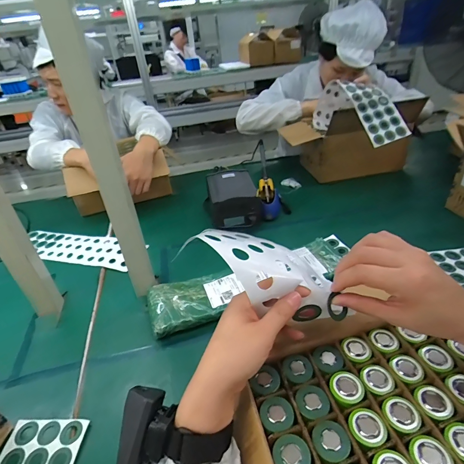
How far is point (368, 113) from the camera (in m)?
0.832
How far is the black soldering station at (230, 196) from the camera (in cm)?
87.3
